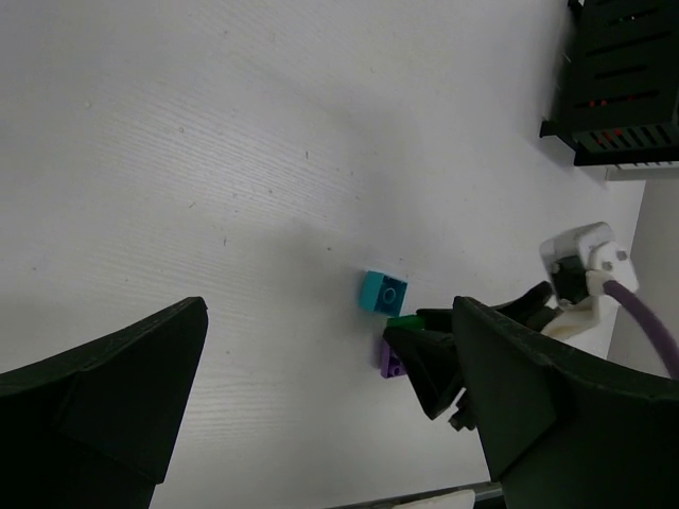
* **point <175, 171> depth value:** 0.25 meters
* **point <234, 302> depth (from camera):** 0.28 meters
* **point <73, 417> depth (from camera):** 0.08 meters
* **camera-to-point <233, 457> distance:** 0.30 meters
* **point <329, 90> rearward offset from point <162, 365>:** 0.19 meters
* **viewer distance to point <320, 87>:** 0.30 meters
